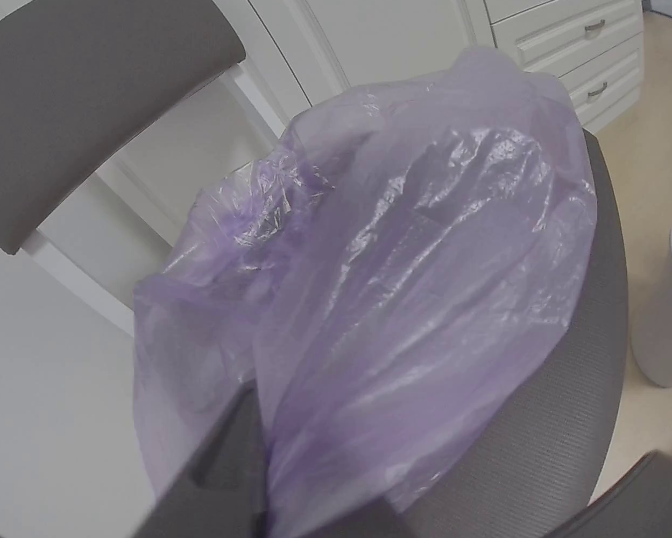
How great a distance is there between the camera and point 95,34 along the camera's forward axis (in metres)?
0.150

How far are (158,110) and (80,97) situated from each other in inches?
3.39

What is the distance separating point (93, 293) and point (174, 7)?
1.159 ft

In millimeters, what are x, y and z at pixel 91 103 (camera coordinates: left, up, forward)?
(224, 156, 168)

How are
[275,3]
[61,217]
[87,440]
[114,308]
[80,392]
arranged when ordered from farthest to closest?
1. [61,217]
2. [80,392]
3. [87,440]
4. [275,3]
5. [114,308]

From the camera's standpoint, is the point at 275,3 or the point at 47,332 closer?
the point at 275,3

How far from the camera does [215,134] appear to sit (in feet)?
1.300

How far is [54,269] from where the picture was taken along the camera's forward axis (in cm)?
18.8

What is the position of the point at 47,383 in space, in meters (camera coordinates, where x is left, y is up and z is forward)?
(0.484, -0.223, 0.307)

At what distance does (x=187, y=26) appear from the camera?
22.5 centimetres

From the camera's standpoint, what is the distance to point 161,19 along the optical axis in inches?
7.83

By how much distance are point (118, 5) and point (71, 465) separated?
2.253ft

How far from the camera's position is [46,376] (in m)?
0.310

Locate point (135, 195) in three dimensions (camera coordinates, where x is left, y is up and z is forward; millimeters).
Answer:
(373, 134, 422)

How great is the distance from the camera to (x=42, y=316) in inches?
13.45

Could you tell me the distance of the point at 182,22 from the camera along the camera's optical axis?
0.718 ft

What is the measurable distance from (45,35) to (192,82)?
174mm

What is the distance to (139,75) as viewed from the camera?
198 millimetres

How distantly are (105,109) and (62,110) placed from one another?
43mm

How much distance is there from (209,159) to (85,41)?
0.282 metres

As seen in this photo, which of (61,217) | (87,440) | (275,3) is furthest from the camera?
(61,217)

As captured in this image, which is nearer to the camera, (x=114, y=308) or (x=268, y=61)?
(x=114, y=308)
